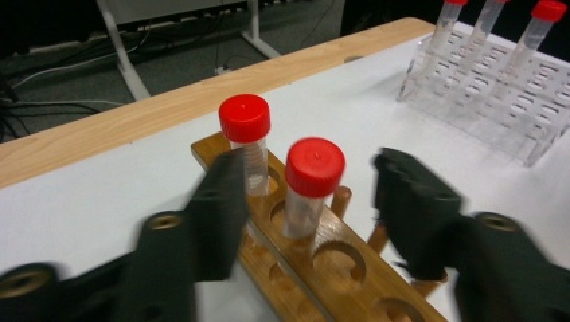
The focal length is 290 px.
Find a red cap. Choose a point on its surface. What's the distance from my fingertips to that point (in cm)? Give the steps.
Where the fingertips would meet: at (309, 180), depth ≈ 11.4 cm
Red cap: at (315, 157), depth ≈ 10.0 cm
Forward = object depth − fingertip depth = 10.0 − 11.4 = -1.4 cm
Right of the fingertips ≈ 0.1 cm
Down from the fingertips ≈ -0.9 cm
Total distance = √(forward² + right² + down²) = √((-1.4)² + 0.1² + (-0.9)²) = 1.7 cm
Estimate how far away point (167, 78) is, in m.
1.50
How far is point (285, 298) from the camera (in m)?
0.18
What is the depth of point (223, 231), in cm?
7.5
